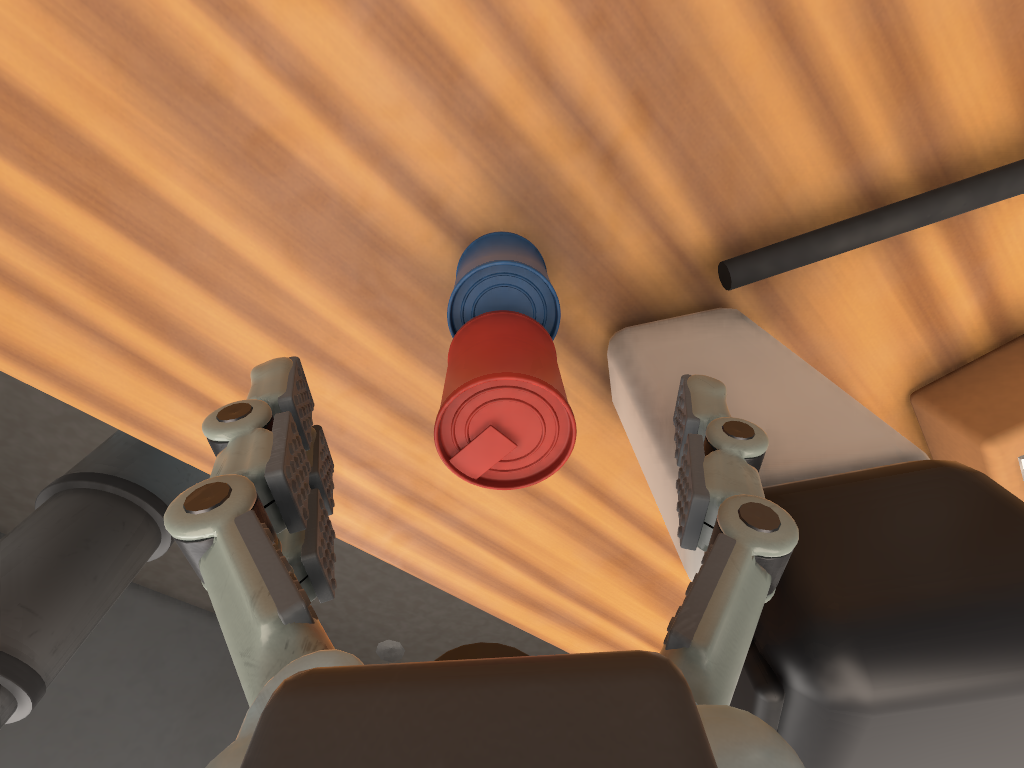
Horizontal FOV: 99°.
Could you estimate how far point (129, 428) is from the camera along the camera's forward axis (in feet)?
0.96

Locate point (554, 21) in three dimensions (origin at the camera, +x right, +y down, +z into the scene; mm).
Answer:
(19, -159, 192)

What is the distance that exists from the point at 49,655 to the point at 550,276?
635 millimetres

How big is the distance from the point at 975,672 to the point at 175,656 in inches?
79.72

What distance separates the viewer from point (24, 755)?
1127 millimetres

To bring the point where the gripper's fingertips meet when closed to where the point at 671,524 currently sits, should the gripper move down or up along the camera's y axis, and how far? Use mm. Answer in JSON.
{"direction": "down", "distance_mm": 51}

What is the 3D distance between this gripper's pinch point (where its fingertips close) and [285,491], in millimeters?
71

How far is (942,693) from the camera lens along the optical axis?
9.2cm

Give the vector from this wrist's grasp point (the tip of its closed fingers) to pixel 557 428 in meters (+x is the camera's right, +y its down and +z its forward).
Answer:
(0.021, 0.009, 0.015)

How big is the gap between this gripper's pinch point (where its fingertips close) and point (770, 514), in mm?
83

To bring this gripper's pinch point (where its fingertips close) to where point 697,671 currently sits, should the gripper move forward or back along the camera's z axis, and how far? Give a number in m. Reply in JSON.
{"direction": "back", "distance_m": 0.077}

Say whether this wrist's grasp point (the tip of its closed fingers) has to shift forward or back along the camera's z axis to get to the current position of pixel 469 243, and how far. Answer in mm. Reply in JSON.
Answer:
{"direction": "forward", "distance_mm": 93}

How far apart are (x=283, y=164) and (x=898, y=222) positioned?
30.4 cm

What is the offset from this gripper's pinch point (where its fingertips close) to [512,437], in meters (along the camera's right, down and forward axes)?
(0.005, 0.012, 0.017)

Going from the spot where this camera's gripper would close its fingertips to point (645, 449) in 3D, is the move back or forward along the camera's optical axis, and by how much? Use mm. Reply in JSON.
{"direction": "forward", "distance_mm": 59}

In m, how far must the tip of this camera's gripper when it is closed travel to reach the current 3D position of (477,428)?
0.02

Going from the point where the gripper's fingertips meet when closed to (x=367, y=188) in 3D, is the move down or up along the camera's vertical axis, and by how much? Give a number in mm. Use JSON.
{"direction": "up", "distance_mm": 107}

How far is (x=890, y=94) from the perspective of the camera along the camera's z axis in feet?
0.69

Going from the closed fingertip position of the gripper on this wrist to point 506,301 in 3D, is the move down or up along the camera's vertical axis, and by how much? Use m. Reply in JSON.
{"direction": "up", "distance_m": 0.045}

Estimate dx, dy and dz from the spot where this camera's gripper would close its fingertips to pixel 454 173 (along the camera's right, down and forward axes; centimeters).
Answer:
(-2.5, -11.4, 7.5)
